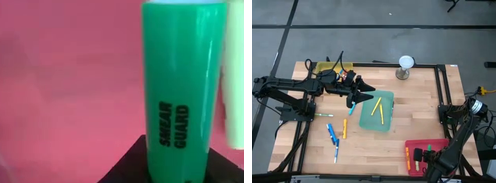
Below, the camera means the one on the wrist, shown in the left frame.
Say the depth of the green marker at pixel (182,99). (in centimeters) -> 5.8 centimeters
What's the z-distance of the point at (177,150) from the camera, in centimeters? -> 6.4 centimeters
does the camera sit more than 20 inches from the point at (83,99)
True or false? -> false
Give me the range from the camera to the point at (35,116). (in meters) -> 0.175 meters
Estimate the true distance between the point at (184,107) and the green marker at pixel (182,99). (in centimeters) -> 0.2 centimeters
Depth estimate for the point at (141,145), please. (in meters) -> 0.090 meters
